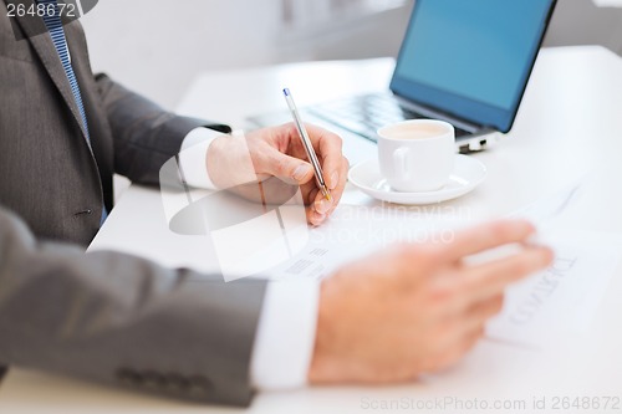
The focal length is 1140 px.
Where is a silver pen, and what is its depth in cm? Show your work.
Position in the image: (307, 144)
Endpoints: (285, 88), (329, 200)
Size in the image = √((329 − 285)² + (200 − 88)²) = 120 px
True size ≈ 13.1 cm
Depth = focal length × true size ÷ size in the image = 1140 × 13.1 ÷ 120 = 124.5 cm
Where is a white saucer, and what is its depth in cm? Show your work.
Position in the image: (448, 192)
Endpoints: (353, 184), (485, 177)
Size in the image = √((485 − 353)² + (184 − 177)²) = 132 px
True size ≈ 15.0 cm
Depth = focal length × true size ÷ size in the image = 1140 × 15.0 ÷ 132 = 129.5 cm
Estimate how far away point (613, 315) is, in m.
1.011
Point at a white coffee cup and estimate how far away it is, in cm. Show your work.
Position in the image: (417, 154)
Endpoints: (380, 163), (454, 146)
Size in the image = √((454 − 380)² + (163 − 146)²) = 76 px
True size ≈ 8.4 cm
Depth = focal length × true size ÷ size in the image = 1140 × 8.4 ÷ 76 = 126.0 cm
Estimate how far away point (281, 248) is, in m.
1.146
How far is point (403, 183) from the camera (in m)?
1.254
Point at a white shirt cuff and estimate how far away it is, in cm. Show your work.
Position in the image: (285, 336)
Endpoints: (273, 389), (297, 280)
Size in the image = √((297 − 273)² + (389 − 280)²) = 112 px
True size ≈ 9.2 cm
Depth = focal length × true size ÷ size in the image = 1140 × 9.2 ÷ 112 = 93.6 cm
